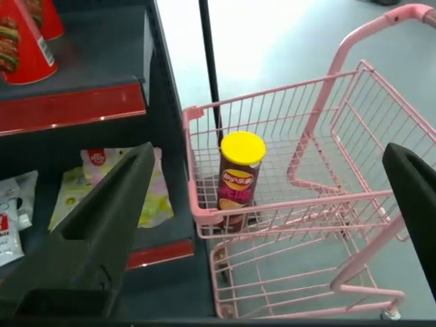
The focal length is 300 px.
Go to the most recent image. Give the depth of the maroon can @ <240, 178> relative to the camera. Judging by eye, the maroon can @ <240, 178> is 1.5 feet from the camera.
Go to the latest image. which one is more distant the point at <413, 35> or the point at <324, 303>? From the camera's viewpoint, the farther of the point at <413, 35> and the point at <324, 303> is the point at <413, 35>.
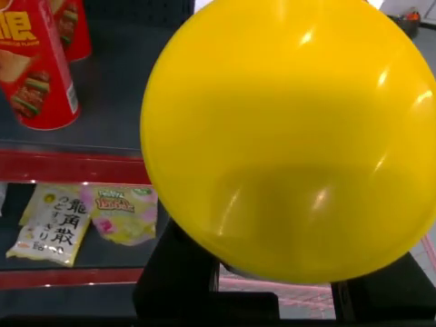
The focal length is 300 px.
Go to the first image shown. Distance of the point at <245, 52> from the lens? Relative to the camera, the point at <245, 52> sits at a depth of 7.6 feet.
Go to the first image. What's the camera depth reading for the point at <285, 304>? The distance between the lens and the point at <285, 304> is 3.3 feet.
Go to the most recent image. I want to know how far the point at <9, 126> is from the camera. Relative to the camera, the point at <9, 126> sits at a depth of 1.2 feet.
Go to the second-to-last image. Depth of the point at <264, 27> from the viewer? In camera coordinates, the point at <264, 27> has a depth of 8.4 feet.
